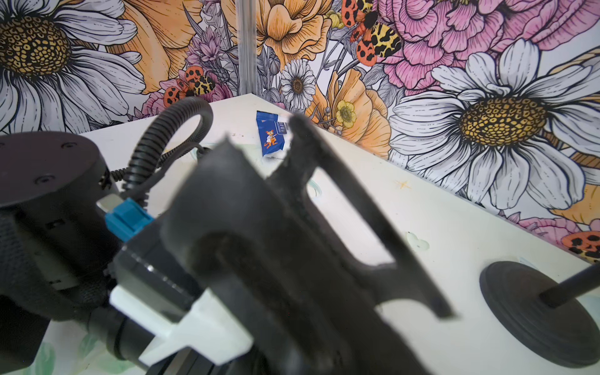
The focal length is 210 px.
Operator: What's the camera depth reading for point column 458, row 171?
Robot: approx. 42.3cm
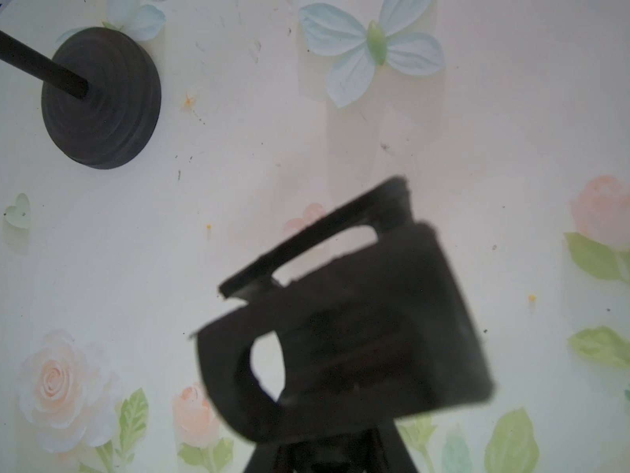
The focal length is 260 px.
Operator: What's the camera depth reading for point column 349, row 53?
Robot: approx. 20.5cm
